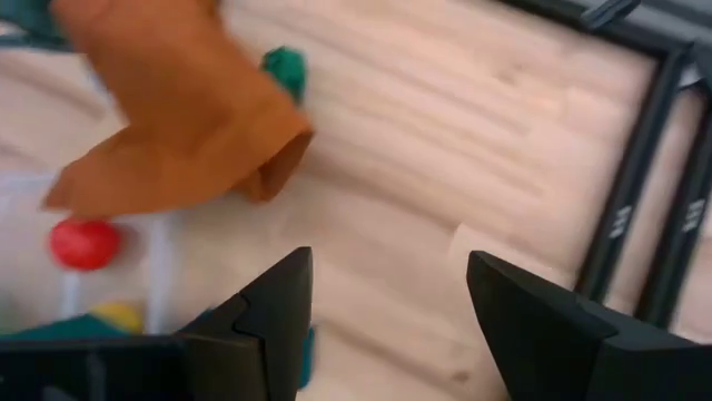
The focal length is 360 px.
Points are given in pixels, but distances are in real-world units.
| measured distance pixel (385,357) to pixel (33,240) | 38.2 cm |
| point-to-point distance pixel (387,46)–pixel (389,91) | 5.8 cm |
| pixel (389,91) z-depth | 39.1 cm |
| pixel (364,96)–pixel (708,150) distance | 33.9 cm |
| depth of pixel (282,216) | 36.5 cm |
